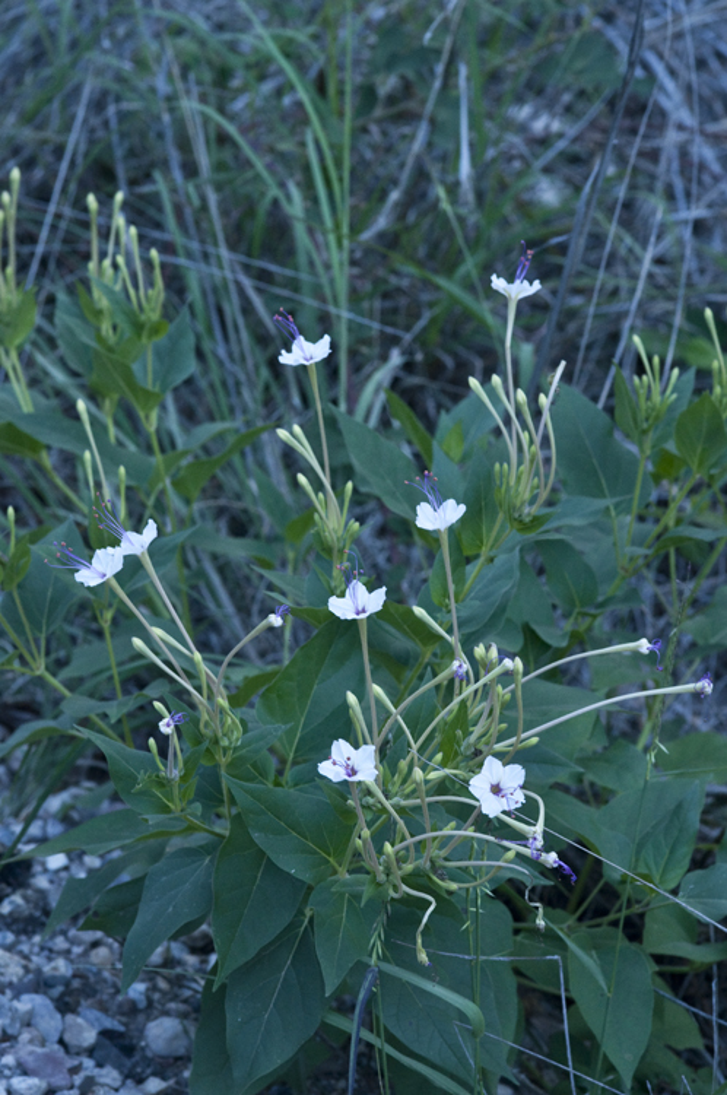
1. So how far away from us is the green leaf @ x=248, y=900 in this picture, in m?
0.860 meters.
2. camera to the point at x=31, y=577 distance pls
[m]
1.042 meters.
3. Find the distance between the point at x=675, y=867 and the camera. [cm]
96.0 centimeters.
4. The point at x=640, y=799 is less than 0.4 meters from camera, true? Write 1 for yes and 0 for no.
0
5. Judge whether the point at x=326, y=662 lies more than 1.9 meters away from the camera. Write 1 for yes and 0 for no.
0
